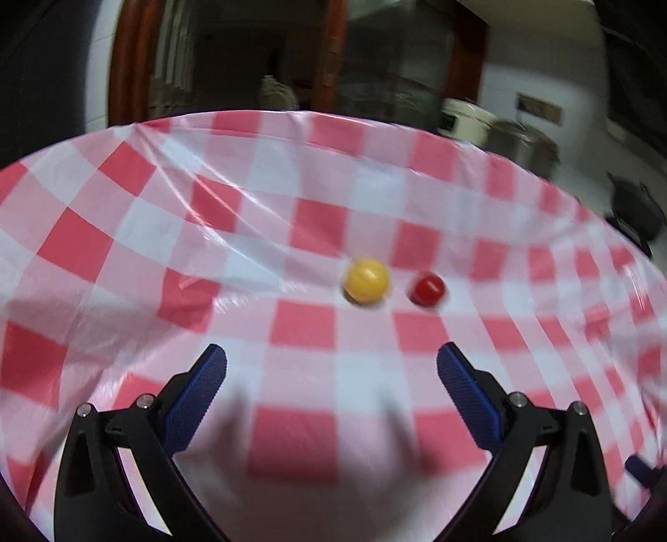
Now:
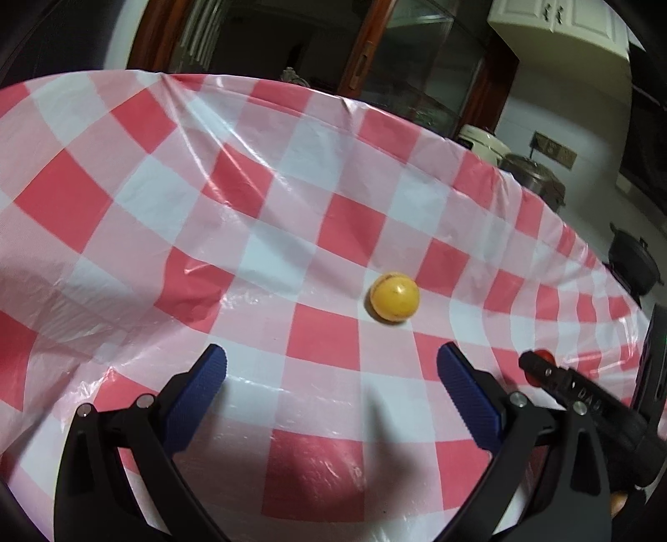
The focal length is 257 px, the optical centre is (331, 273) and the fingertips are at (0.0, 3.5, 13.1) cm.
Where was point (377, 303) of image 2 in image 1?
[351, 289]
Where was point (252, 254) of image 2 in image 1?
[233, 263]
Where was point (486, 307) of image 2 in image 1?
[470, 278]
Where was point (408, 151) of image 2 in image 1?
[359, 145]
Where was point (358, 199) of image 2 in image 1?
[320, 198]
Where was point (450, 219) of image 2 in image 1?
[414, 199]
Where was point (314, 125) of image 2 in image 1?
[269, 142]
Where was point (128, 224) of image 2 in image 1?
[128, 255]
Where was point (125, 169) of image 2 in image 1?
[119, 213]
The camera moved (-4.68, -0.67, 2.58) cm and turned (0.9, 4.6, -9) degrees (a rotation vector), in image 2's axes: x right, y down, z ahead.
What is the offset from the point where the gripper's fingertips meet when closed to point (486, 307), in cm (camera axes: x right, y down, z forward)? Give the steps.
Same point in image 1: (470, 278)
Lens distortion: too large to triangulate
Depth by eye ≈ 29.1 cm
Right of the camera ≈ 20.3 cm
Down from the camera ≈ 4.4 cm
From the fingertips = (right, down, depth) - fingertips = (20.3, 4.4, 29.1) - (0.0, 3.5, 13.1) = (20.3, 0.9, 16.0) cm
Between the fingers? no
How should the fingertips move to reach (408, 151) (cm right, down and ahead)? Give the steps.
Same point in image 1: (359, 145)
Lens distortion: too large to triangulate
Depth by eye ≈ 22.8 cm
Right of the camera ≈ 7.7 cm
Down from the camera ≈ -12.3 cm
From the fingertips = (right, down, depth) - fingertips = (7.7, -12.3, 22.8) - (0.0, 3.5, 13.1) = (7.7, -15.8, 9.7) cm
Between the fingers? no
